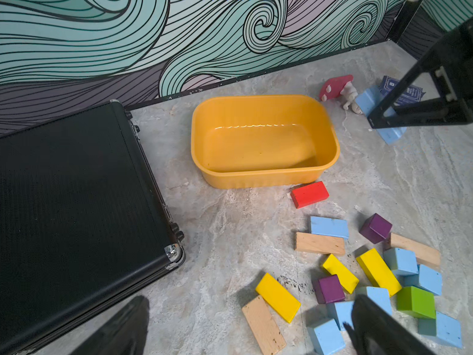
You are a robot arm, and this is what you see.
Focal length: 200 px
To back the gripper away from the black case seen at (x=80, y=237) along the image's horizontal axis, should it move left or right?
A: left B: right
B
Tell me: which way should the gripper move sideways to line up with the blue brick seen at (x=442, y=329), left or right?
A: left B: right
B
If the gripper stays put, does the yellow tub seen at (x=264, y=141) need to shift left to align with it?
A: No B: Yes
B
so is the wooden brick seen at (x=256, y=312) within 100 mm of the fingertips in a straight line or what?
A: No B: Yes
A
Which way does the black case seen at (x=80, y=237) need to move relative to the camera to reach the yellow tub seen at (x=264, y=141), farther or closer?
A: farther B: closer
A
